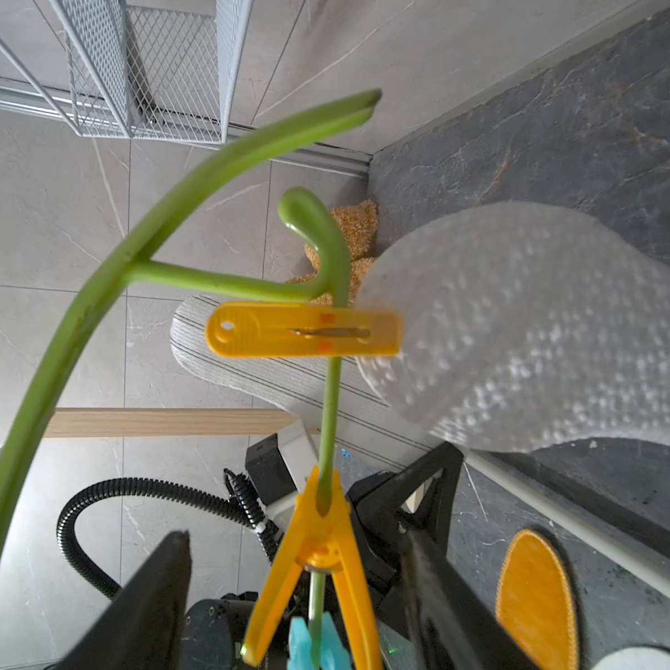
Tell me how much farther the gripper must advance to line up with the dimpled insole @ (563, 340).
43 millimetres
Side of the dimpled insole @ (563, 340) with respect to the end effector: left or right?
Right
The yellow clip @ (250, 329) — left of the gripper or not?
Yes
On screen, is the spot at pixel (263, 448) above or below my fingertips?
Above
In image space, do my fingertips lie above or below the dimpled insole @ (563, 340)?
Below
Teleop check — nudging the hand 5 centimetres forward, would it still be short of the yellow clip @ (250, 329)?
No
